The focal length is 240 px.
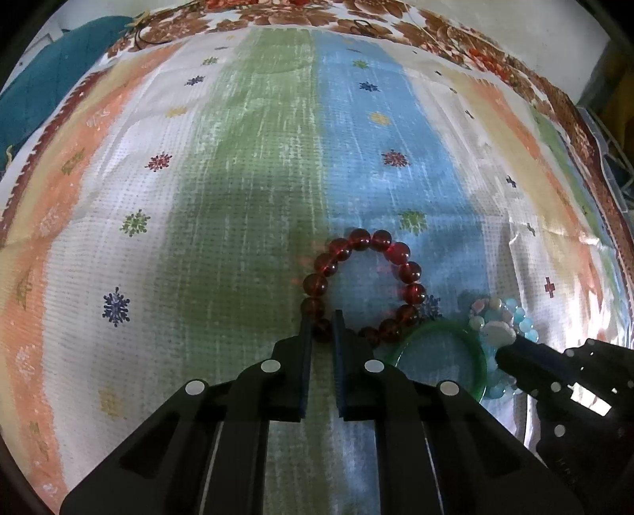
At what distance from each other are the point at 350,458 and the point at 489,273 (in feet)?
0.499

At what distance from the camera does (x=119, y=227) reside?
0.122 m

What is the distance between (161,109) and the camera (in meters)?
0.163

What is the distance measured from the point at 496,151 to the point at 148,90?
41.1 centimetres

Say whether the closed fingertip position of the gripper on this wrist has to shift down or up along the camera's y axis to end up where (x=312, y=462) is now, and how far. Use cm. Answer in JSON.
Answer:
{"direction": "down", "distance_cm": 6.8}

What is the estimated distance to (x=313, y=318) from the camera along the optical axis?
0.399ft

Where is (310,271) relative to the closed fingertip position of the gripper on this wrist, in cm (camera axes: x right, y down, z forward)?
(-0.6, -3.0, 0.3)

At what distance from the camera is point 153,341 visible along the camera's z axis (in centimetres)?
10.3

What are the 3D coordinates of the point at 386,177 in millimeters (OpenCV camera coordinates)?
(47, -61, 165)

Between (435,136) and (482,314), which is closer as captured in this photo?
(482,314)

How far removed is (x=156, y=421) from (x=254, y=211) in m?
0.122

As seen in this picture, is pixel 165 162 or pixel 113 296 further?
pixel 165 162

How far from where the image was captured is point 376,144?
0.578 feet

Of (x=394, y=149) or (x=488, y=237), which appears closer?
(x=488, y=237)

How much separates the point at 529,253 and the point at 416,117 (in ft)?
0.558

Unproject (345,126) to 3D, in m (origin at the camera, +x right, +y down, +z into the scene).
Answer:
(0.020, -0.113, 0.180)

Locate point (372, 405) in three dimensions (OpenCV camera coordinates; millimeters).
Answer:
(15, 43, 63)

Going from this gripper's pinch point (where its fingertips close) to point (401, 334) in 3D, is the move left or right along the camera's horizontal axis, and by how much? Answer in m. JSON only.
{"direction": "right", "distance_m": 0.044}

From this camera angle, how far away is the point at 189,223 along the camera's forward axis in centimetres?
13.3

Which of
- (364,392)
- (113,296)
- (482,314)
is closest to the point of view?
(364,392)

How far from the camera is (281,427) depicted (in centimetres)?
10.0

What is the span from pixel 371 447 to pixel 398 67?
411mm

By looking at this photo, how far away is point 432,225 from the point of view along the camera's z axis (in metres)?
0.153

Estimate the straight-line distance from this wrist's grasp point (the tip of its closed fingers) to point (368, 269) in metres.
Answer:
0.041

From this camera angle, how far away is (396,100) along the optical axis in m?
0.210

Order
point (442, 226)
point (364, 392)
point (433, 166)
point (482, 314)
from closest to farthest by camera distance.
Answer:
point (364, 392) < point (482, 314) < point (442, 226) < point (433, 166)

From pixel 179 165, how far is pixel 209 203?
0.047 meters
